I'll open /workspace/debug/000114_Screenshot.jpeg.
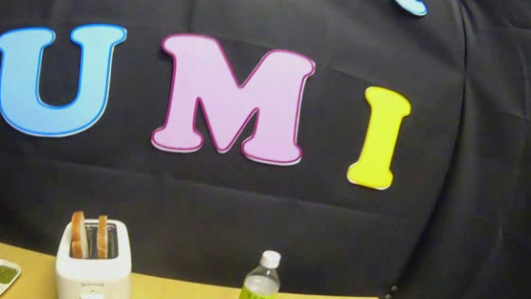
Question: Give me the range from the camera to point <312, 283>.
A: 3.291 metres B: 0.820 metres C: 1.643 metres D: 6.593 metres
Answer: B

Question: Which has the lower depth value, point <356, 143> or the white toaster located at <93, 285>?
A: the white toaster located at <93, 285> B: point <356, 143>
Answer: A

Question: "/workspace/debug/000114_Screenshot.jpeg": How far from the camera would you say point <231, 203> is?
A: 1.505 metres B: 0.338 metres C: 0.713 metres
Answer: C

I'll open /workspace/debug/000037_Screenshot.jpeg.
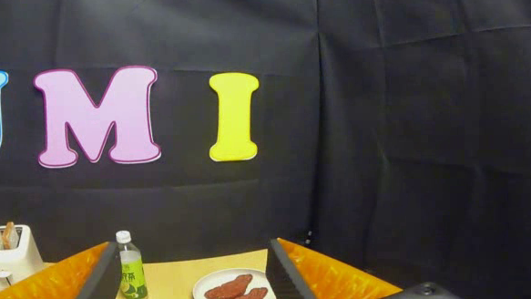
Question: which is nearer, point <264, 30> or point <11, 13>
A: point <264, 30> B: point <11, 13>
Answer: B

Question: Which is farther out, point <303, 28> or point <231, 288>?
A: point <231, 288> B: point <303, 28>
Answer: B

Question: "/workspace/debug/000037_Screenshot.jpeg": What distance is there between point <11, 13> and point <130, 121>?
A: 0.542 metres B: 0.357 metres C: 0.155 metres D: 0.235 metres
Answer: A

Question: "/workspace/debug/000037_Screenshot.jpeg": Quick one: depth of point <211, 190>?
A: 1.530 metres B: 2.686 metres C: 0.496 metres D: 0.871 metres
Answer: D

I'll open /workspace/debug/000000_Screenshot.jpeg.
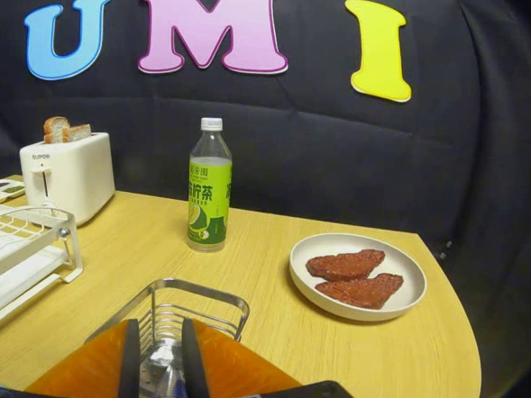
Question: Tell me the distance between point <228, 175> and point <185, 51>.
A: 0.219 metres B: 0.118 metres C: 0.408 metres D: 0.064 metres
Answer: C

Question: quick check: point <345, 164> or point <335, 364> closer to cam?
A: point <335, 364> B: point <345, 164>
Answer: A

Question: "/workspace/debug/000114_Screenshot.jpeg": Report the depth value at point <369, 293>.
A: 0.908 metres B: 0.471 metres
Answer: A

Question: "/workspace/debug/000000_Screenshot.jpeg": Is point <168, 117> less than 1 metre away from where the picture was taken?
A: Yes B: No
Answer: A

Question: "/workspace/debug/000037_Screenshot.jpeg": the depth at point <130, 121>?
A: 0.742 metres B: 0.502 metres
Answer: A

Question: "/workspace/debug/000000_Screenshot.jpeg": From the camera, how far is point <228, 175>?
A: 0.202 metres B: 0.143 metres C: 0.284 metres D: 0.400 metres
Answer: D

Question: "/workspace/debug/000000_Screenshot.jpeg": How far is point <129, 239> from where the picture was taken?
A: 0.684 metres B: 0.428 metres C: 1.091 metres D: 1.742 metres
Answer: B

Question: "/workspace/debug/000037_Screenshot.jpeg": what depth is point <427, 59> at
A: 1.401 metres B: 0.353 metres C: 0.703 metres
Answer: C

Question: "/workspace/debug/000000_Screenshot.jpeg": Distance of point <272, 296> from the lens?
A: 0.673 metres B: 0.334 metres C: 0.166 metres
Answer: B

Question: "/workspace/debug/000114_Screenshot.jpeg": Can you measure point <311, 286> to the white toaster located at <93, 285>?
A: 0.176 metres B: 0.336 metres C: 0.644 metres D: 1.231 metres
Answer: C

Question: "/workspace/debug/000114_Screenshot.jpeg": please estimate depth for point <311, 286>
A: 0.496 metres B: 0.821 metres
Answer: B

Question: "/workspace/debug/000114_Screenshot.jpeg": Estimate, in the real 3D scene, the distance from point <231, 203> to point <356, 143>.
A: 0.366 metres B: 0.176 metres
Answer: A

